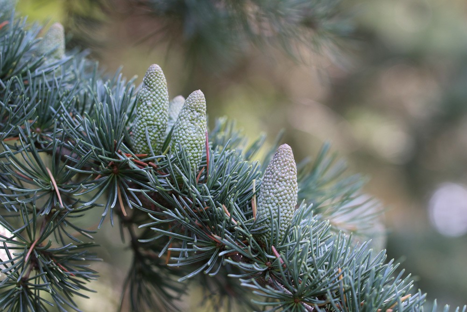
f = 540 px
The distance between the camera and the green pine cone at column 279, row 191 comes out to 24 cm.
End to end, the green pine cone at column 279, row 191 spans about 4 cm.
